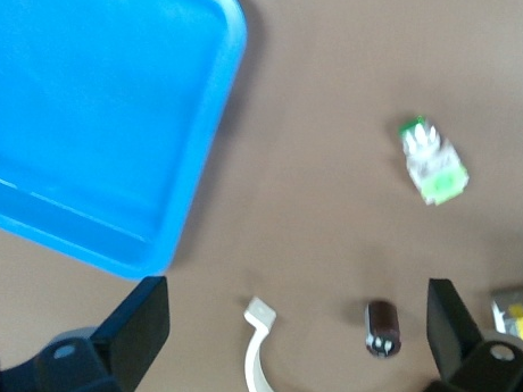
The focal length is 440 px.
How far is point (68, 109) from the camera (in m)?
0.379
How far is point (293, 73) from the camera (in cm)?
35.6
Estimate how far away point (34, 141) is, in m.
0.388
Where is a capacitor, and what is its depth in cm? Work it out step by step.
Pixel: (381, 313)
Endpoints: (381, 300), (384, 356)
Size in the image = sqrt((384 - 381)^2 + (356 - 300)^2) = 56 px
Physical size: about 4.9 cm
Depth = focal length * physical size / size in the image = 440 * 4.9 / 56 = 38.5 cm
